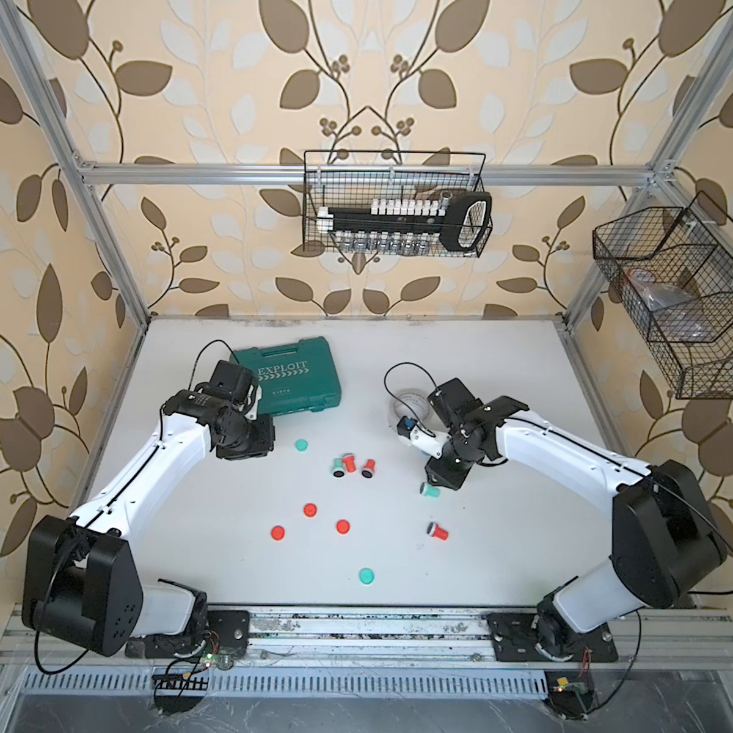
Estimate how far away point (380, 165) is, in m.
0.934
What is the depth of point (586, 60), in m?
0.784
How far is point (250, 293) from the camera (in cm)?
120.2
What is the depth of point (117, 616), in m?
0.430
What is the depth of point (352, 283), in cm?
118.1
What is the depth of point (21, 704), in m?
0.709
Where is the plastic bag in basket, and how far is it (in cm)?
(678, 315), 71.5 cm
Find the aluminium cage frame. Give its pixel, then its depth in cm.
(650, 176), 91.8 cm
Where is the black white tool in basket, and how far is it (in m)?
(462, 222), 0.850 m
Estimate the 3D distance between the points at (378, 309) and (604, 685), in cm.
89.5
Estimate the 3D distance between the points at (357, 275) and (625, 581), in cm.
85.2
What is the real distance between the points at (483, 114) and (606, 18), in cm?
22.2
